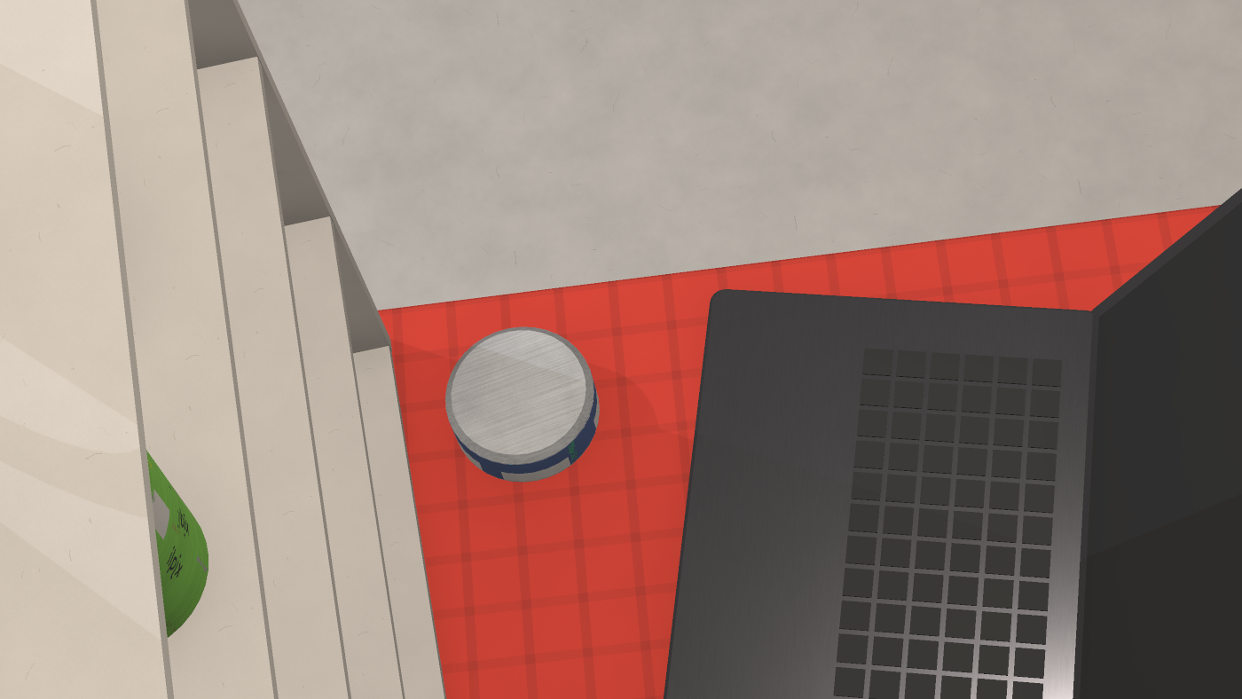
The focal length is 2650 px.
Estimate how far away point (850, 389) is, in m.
1.50
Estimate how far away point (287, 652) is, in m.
1.13
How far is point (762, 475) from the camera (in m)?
1.49
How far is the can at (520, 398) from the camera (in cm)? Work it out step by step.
True span ≈ 8.8 cm
Edge pixels: (500, 331), (544, 478)
Span in pixels = √((544 - 500)² + (478 - 331)²) = 153 px
Depth = focal length × true span / span in pixels = 2650 × 8.8 / 153 = 152.4 cm
